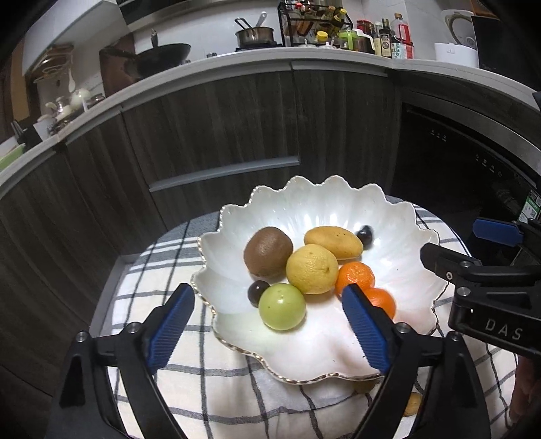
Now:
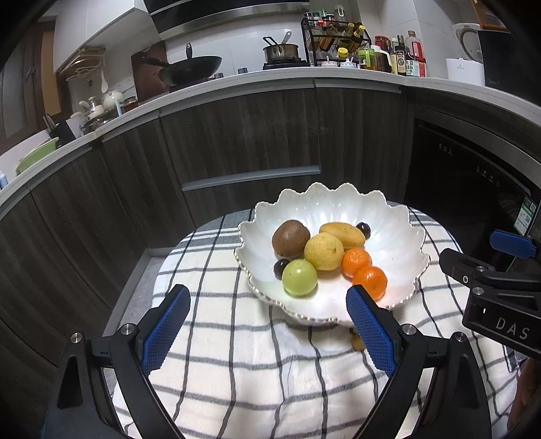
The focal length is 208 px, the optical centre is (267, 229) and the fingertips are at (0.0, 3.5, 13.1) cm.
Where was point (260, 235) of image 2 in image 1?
[229, 249]
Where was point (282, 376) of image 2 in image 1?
[269, 431]
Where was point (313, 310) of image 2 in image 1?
[302, 353]
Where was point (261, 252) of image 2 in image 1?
[230, 272]
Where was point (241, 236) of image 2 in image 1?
[202, 252]
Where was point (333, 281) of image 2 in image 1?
[326, 305]
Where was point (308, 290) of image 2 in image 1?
[294, 324]
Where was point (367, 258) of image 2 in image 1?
[369, 276]
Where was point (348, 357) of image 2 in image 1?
[350, 403]
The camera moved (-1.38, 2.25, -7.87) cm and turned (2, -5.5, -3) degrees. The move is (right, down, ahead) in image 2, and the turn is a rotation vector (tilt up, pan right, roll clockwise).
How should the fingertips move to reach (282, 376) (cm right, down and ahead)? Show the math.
Same point in image 1: (269, 431)
Lens distortion: too large to triangulate
Depth by eye ~ 19.4 cm
Right of the camera ~ 1.7 cm
Down from the camera ~ 16.7 cm
Offset = (right, down, depth) - fingertips = (1.7, 16.7, 19.4) - (0.0, 3.5, 13.1) = (1.7, 13.2, 6.3) cm
Between the fingers? no
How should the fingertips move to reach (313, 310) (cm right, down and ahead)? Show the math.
Same point in image 1: (302, 353)
Lens distortion: too large to triangulate
Depth by eye ~ 25.3 cm
Right of the camera ~ 6.0 cm
Down from the camera ~ 10.6 cm
Offset = (right, down, depth) - fingertips = (6.0, 10.6, 25.3) - (0.0, 3.5, 13.1) = (6.0, 7.1, 12.2) cm
Between the fingers? no
